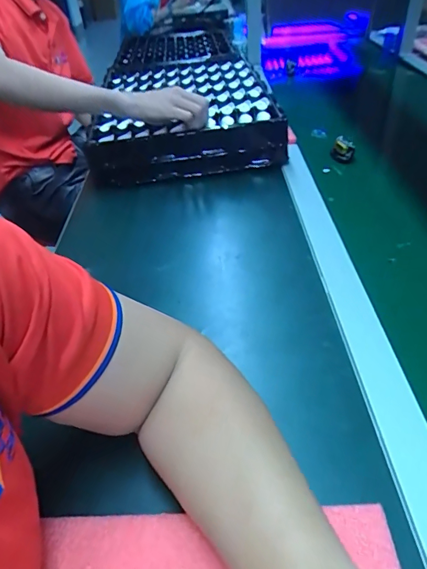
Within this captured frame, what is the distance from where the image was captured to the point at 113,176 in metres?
0.708

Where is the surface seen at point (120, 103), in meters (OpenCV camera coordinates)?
(-0.153, -0.298, 0.692)

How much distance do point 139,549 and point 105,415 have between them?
9.4 cm

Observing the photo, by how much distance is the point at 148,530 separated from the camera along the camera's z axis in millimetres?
291

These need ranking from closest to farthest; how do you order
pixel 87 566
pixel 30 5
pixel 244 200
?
pixel 87 566, pixel 244 200, pixel 30 5

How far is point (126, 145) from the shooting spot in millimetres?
712

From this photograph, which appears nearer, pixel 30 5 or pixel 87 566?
pixel 87 566

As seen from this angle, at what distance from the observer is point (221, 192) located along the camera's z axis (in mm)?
723

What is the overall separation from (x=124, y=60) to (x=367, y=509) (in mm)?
1317

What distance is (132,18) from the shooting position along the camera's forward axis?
211.9 centimetres

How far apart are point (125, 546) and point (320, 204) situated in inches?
20.10

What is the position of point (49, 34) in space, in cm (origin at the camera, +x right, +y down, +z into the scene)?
(-39.7, -60.5, 101.5)

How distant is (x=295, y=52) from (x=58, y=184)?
0.988 m

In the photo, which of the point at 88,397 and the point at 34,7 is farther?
the point at 34,7

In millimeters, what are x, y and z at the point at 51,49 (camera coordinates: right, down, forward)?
(-408, -589, 1053)

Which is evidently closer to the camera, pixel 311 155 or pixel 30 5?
pixel 311 155

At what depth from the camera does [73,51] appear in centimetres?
116.7

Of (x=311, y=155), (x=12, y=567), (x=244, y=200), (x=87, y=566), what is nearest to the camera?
(x=12, y=567)

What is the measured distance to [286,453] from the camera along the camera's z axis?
281mm

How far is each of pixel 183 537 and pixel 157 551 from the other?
0.019 metres

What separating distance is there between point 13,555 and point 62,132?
1075 mm

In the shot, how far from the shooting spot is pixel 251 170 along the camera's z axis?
2.348 feet

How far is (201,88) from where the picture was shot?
86.7 cm
